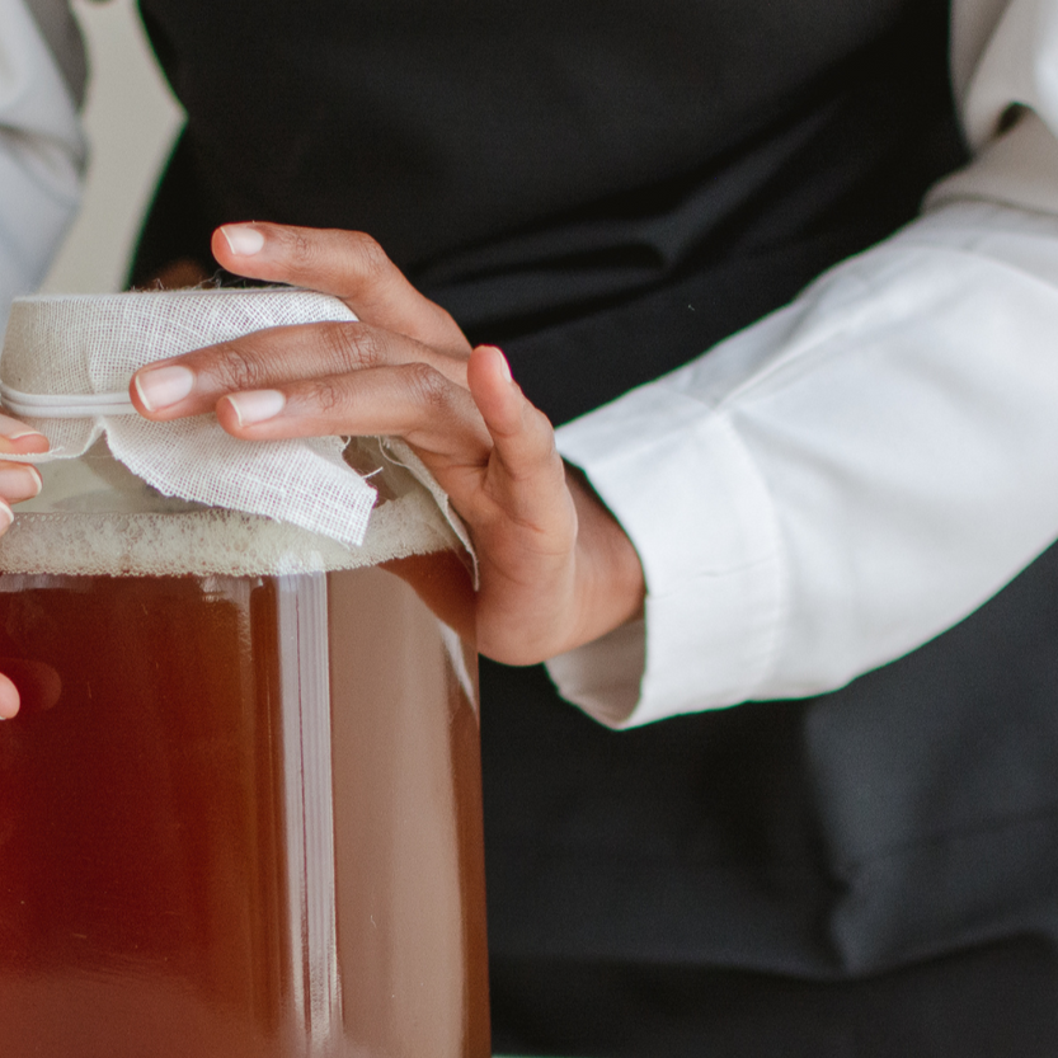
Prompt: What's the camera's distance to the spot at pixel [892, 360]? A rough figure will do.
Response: Around 82cm

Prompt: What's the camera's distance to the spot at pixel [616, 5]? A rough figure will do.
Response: Around 86cm

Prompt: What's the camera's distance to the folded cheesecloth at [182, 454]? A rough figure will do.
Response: Around 60cm

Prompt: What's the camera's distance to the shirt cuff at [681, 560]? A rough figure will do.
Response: Around 79cm

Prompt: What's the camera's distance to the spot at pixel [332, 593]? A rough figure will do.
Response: Around 61cm

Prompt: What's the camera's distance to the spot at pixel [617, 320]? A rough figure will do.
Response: Around 91cm

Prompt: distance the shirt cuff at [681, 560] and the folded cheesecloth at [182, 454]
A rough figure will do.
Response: Around 24cm

